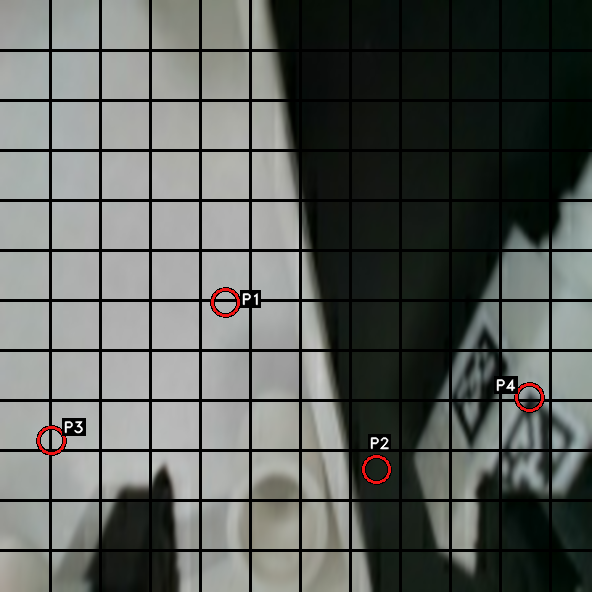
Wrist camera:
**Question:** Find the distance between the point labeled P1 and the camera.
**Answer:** Roughly 14.7 centimetres.

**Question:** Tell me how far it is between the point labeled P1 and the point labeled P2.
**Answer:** Roughly 7.2 centimetres.

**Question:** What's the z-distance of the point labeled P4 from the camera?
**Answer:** Roughly 12.8 centimetres.

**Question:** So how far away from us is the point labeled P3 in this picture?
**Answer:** Roughly 15.8 centimetres.

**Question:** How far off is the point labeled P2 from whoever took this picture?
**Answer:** Roughly 16.8 centimetres.

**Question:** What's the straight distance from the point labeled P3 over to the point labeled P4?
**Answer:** Roughly 16.7 centimetres.

